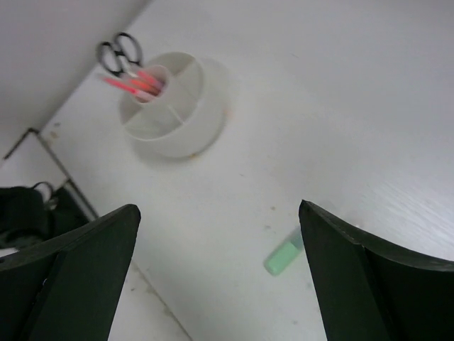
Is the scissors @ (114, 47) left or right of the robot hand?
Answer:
left
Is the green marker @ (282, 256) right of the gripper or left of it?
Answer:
right
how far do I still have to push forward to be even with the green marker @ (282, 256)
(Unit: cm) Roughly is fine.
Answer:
7
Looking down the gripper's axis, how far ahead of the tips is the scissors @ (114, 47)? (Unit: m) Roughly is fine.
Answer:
0.33
